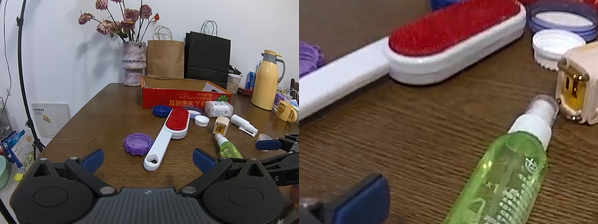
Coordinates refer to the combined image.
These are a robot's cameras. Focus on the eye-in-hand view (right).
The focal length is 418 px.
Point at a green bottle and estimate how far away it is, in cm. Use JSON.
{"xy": [492, 210], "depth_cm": 16.4}
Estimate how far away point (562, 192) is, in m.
0.212
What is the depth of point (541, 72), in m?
0.311
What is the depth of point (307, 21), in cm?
37.0
